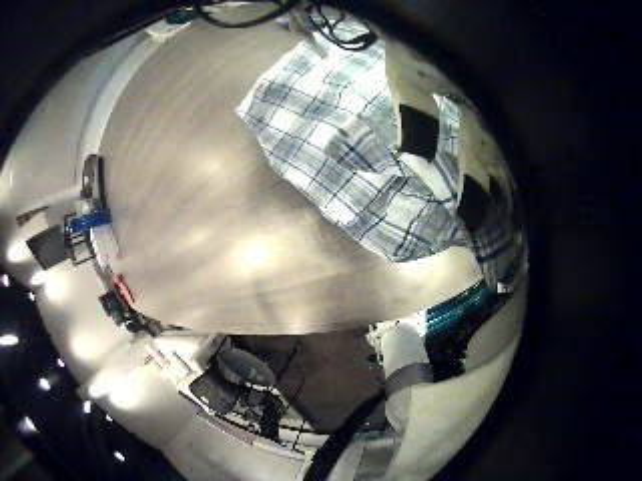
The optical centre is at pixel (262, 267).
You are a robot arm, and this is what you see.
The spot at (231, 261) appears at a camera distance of 0.265 meters.
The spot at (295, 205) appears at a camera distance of 0.184 meters.
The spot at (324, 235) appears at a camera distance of 0.183 meters.
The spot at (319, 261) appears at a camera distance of 0.198 meters.
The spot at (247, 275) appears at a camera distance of 0.261 meters.
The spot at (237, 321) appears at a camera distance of 0.325 meters.
